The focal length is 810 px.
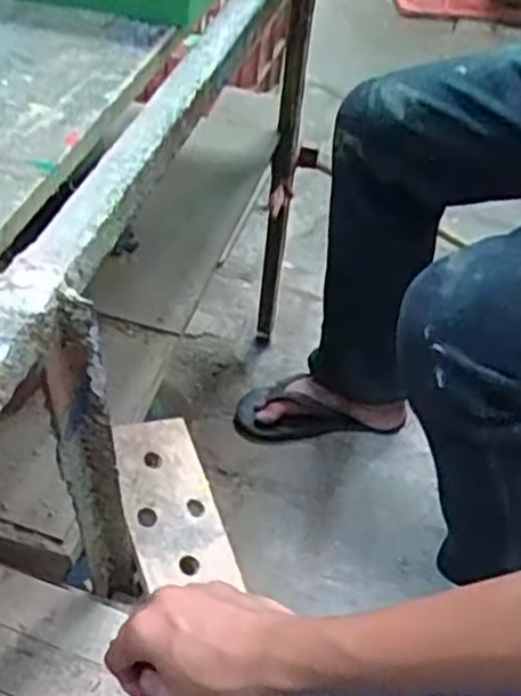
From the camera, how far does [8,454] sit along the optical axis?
74.9 centimetres

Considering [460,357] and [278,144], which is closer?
[460,357]

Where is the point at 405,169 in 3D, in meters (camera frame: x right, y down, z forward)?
(0.150, -0.182, 0.892)

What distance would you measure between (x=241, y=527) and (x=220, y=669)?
26.55 inches

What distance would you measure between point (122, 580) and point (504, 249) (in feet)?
1.406

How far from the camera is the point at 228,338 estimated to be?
1360 mm

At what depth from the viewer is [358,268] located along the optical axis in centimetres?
102.4

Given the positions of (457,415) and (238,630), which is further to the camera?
(457,415)

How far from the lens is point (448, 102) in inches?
33.73

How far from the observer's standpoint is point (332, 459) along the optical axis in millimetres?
1179

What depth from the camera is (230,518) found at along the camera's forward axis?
1068 millimetres

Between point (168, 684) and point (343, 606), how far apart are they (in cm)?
63.7

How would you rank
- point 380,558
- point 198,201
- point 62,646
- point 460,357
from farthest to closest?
point 380,558
point 198,201
point 62,646
point 460,357

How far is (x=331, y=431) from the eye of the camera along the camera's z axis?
3.940 feet

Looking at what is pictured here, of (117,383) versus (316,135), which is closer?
(117,383)

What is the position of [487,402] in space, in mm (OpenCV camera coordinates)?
(163, 41, 596)

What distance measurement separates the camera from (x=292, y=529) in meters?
1.076

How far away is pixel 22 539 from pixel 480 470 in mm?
400

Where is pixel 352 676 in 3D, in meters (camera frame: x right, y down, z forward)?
(0.042, 0.149, 0.356)

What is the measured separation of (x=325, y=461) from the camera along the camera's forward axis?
46.11 inches

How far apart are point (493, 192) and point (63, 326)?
55.5cm

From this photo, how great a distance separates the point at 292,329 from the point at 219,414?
24.0cm

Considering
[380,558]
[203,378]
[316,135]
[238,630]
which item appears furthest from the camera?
[316,135]
